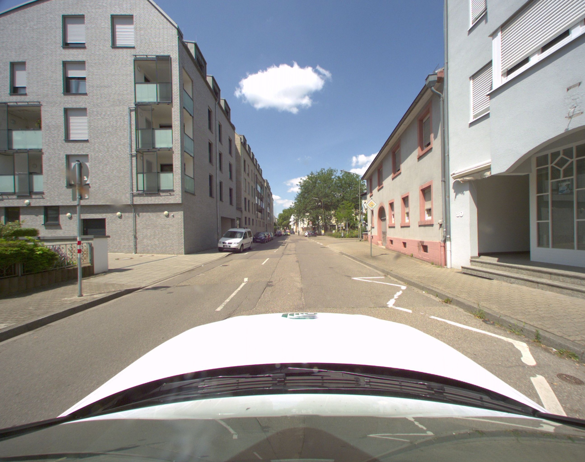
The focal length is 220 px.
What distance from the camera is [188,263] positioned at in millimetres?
11075

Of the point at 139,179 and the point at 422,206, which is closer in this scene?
the point at 422,206

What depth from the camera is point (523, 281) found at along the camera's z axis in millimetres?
4992

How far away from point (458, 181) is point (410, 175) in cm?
416

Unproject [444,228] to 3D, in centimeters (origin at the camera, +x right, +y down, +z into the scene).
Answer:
(513, -5, 756)

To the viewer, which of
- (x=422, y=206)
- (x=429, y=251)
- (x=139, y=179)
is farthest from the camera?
(x=139, y=179)

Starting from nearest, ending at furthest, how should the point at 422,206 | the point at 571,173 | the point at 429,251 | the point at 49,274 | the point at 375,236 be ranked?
the point at 571,173 → the point at 49,274 → the point at 429,251 → the point at 422,206 → the point at 375,236

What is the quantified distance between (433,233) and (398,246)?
172 inches

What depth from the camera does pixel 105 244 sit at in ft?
27.3

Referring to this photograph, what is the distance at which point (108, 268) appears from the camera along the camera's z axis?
848 centimetres

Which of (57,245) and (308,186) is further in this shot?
(308,186)

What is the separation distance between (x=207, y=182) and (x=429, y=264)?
54.8 feet

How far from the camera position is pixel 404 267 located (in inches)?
314

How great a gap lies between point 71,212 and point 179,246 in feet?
23.6

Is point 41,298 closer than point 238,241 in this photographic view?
Yes

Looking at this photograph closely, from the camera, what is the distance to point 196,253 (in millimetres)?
15277

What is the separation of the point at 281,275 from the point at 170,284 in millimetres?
3478

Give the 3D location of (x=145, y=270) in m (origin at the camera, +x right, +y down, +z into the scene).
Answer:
(-6.16, 1.63, 8.91)

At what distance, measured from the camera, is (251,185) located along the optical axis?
38.6 m

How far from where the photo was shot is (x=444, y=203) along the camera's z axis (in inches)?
299

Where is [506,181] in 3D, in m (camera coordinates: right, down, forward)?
(7.19, -1.62, 7.49)

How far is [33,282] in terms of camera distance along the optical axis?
5968 mm

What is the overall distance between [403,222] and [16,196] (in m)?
23.6
